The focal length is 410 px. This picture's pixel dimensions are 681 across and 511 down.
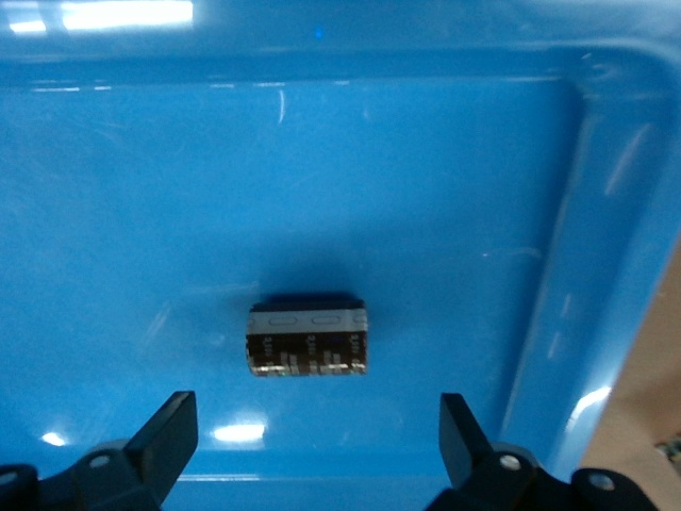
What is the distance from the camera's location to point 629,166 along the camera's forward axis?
0.130 m

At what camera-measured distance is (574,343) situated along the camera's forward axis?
0.167 meters

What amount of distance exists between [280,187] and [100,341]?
114 mm

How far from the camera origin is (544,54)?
4.38 inches

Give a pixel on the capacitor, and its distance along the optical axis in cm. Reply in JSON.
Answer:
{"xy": [306, 339], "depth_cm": 15.2}

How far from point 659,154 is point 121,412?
25.1cm

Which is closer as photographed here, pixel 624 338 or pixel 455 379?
pixel 624 338

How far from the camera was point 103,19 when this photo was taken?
99 millimetres

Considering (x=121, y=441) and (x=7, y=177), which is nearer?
(x=7, y=177)

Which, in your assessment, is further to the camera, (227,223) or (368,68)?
(227,223)

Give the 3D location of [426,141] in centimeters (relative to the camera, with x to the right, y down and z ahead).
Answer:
(2.8, -4.1, 14.1)

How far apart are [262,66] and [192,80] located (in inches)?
1.04

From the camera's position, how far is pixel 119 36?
103 millimetres

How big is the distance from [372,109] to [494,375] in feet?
0.455

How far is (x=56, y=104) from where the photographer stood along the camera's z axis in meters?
0.133

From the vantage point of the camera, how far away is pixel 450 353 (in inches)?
7.53

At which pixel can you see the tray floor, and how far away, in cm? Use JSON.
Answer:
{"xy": [426, 191], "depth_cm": 15.0}

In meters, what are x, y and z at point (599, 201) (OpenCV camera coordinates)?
(0.089, -0.020, 0.143)

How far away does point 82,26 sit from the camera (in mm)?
100
